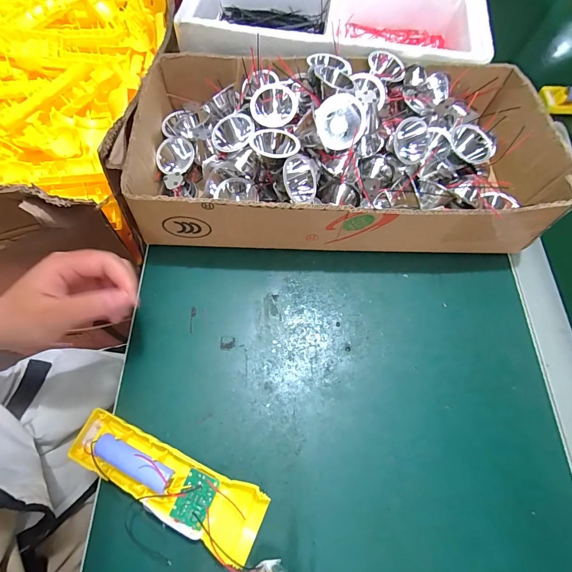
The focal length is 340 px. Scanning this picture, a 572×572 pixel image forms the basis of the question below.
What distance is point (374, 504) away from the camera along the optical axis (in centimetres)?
28.7

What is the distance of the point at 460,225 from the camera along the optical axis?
0.340 metres

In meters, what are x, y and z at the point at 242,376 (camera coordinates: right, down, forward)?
(-0.043, 0.087, 0.318)

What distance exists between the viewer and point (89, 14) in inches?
22.86

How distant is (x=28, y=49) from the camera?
0.518 metres

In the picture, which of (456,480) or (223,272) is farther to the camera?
(223,272)

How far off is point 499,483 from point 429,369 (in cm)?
10.3

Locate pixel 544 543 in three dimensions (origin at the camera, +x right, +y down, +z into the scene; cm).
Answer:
(20.0, 20.3, 27.6)

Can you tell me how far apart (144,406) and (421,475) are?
0.251 m

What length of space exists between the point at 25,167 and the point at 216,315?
0.347 metres

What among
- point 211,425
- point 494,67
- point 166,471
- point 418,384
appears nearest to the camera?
point 166,471

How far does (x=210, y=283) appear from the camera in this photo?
35.7cm

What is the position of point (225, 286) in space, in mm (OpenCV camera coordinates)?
(-66, 2, 357)

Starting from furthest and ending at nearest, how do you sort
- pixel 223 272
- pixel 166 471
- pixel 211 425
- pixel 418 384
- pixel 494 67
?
pixel 494 67, pixel 223 272, pixel 418 384, pixel 211 425, pixel 166 471

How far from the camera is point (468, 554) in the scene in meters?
0.274

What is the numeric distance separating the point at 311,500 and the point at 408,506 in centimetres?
8.2

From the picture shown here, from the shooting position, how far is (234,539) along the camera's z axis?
25.2 cm

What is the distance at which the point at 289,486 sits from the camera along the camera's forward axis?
0.921 feet

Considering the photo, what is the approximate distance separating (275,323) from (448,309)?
0.588 ft

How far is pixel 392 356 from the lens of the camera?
1.114 feet

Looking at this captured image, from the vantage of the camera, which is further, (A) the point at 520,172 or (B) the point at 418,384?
(A) the point at 520,172

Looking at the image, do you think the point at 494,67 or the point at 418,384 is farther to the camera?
the point at 494,67

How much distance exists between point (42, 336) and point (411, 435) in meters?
0.317
